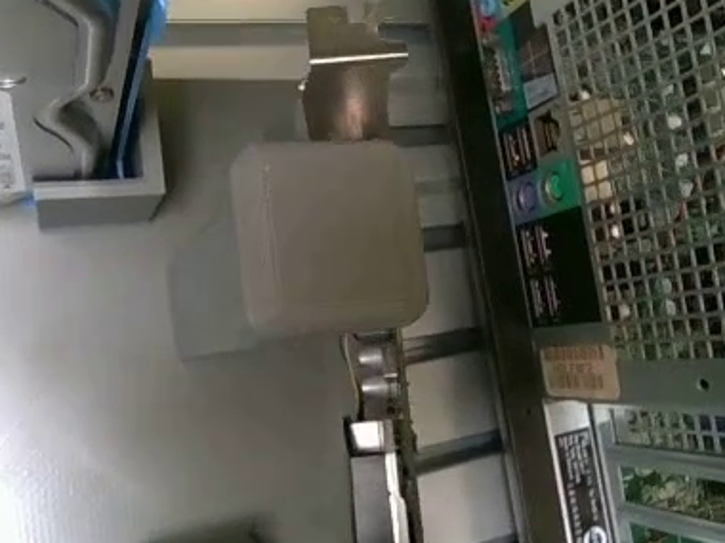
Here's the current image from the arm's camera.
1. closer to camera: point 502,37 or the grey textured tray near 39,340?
the grey textured tray near 39,340
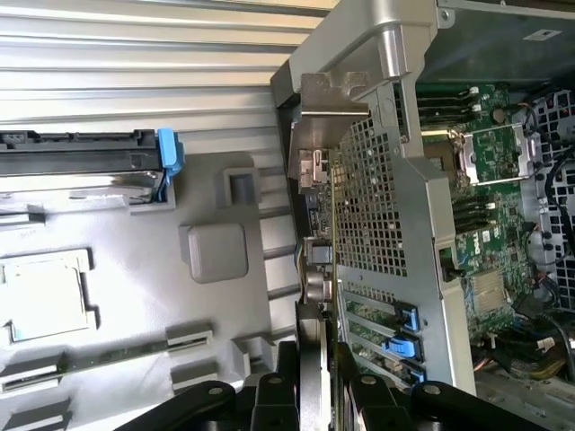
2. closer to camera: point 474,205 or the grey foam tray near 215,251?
the grey foam tray near 215,251
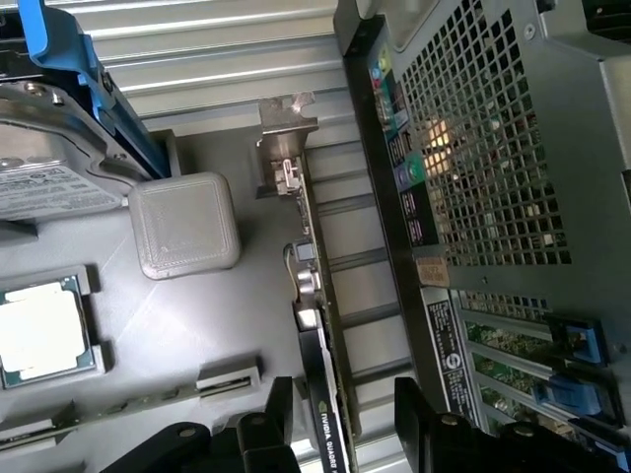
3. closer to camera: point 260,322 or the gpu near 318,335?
the gpu near 318,335
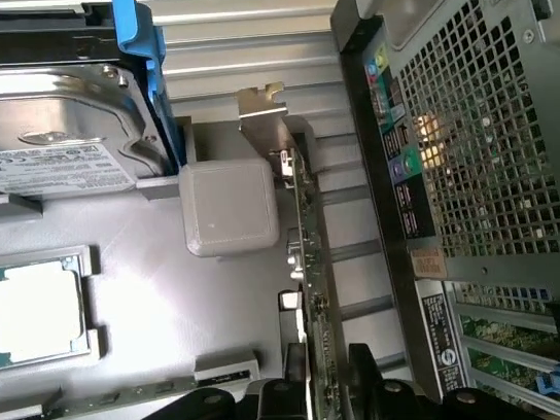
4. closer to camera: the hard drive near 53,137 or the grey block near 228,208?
the grey block
